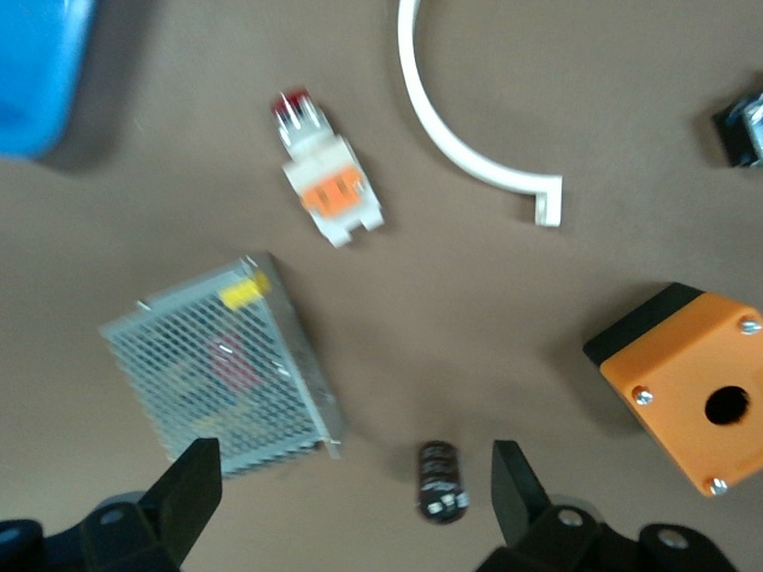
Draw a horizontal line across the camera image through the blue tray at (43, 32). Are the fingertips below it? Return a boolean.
True

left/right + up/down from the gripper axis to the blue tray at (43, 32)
Left: 0.19 m, up: 0.20 m

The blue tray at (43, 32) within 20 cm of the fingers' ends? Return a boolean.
False

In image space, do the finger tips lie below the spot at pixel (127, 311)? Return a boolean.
True

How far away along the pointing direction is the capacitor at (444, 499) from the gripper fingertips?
0.09 m

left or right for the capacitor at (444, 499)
Right

